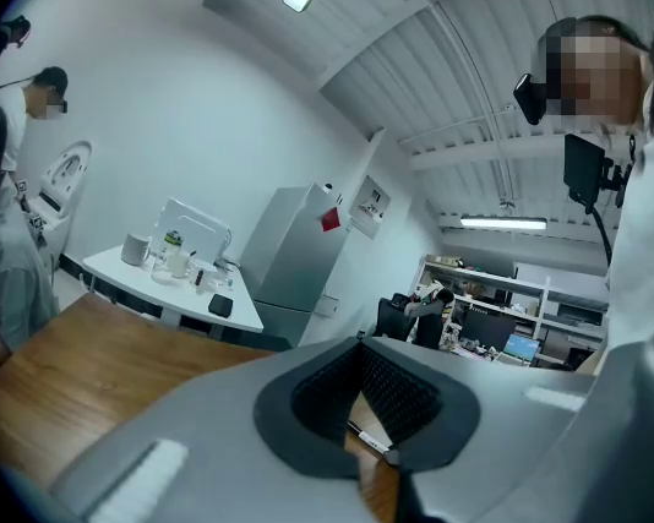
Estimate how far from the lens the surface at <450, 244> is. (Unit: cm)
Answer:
Around 327 centimeters.
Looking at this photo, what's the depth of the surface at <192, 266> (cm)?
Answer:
Around 63 centimeters.
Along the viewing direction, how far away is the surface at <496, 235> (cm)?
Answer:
Around 256 centimeters.
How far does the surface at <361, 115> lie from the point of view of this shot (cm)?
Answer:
Around 193 centimeters.
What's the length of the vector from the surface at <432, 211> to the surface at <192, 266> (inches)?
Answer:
Around 143 inches.
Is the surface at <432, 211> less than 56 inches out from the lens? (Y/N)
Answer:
N.
